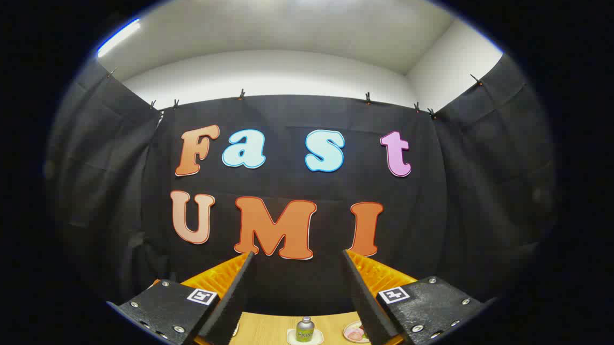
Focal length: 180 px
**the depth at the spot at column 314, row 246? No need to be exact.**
It's about 64 centimetres away.

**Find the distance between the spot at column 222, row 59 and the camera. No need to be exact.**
157 centimetres from the camera.

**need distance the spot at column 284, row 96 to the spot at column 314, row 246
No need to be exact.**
It comes to 87 centimetres.

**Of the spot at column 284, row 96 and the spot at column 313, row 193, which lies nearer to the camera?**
The nearer one is the spot at column 313, row 193.

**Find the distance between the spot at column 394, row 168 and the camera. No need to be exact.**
74 centimetres.

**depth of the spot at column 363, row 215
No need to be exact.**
It's roughly 67 centimetres from the lens.

